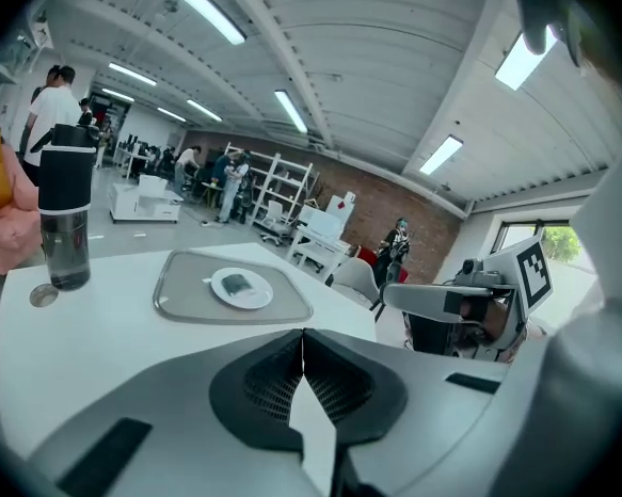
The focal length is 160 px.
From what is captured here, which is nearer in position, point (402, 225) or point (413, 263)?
point (402, 225)

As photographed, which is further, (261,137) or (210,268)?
(261,137)

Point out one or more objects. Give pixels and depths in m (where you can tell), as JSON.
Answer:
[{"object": "bottle", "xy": [65, 213]}, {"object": "plate", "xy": [262, 297], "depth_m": 0.380}]

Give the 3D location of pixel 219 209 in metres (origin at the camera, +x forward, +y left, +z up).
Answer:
(3.634, 2.284, 0.981)

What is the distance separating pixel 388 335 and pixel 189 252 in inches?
101.11

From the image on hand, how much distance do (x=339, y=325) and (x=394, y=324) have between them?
8.595ft

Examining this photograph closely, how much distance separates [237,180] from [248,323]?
11.395ft

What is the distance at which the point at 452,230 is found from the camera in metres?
3.306

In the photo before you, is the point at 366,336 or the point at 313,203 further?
the point at 313,203

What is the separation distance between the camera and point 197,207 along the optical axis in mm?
3326

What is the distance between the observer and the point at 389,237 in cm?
277.7

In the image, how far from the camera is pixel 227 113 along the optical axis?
3579 millimetres

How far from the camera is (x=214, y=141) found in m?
4.828

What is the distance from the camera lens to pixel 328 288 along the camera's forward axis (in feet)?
2.070

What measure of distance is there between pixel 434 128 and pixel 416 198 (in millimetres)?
2258

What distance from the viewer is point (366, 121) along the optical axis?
240.0cm

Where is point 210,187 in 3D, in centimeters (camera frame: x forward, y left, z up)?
(299.9, 214.5, 133.1)

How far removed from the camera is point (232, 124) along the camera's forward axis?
4011mm
